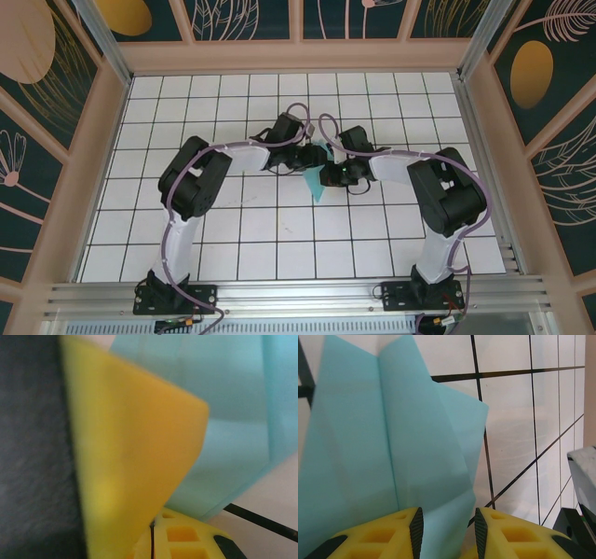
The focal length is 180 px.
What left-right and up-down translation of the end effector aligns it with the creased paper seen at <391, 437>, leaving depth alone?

Shift it 2.7 cm left and 3.8 cm up.

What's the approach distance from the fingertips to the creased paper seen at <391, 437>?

Looks like 1.0 cm.

